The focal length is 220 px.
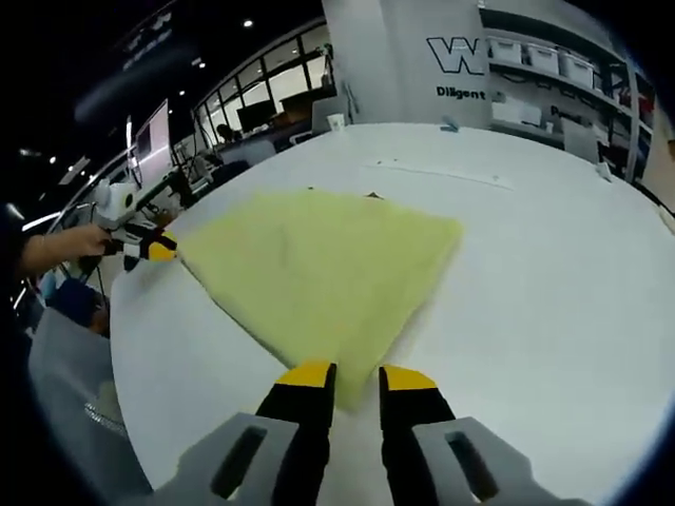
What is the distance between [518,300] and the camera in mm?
146

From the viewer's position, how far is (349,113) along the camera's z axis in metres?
2.018

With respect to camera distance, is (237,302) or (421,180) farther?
(421,180)

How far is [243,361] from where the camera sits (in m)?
0.152

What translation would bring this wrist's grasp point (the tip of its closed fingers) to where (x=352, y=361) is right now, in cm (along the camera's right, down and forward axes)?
(-1.0, 0.6, 0.4)

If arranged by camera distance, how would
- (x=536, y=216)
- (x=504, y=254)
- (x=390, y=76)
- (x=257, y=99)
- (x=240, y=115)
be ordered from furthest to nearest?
1. (x=257, y=99)
2. (x=240, y=115)
3. (x=390, y=76)
4. (x=536, y=216)
5. (x=504, y=254)

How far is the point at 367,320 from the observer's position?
0.512ft

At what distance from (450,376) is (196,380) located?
0.661 ft

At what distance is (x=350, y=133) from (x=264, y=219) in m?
0.660

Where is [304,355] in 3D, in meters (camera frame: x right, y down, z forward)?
(-0.032, 0.064, 0.144)

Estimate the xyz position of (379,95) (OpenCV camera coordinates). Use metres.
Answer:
(0.312, -1.815, 1.890)

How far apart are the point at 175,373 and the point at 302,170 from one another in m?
0.471

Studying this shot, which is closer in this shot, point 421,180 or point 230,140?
point 421,180

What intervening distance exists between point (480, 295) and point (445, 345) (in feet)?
0.181

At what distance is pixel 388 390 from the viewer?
0.264 feet

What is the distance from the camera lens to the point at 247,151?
205.9 centimetres

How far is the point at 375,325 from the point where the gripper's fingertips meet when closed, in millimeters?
28

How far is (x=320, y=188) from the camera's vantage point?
373 millimetres

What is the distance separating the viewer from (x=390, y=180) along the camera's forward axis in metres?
0.346

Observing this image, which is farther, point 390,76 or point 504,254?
point 390,76

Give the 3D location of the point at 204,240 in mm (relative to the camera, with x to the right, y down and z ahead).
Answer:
(-243, -38, 314)

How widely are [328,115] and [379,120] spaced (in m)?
0.579

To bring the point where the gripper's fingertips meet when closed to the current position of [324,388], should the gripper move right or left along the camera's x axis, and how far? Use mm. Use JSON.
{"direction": "left", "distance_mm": 22}

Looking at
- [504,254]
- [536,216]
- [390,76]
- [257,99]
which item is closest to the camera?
[504,254]

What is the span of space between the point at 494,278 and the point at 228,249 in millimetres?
316

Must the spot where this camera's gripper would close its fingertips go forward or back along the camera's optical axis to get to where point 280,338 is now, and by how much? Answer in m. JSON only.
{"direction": "forward", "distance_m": 0.033}

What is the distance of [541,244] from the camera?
183 millimetres
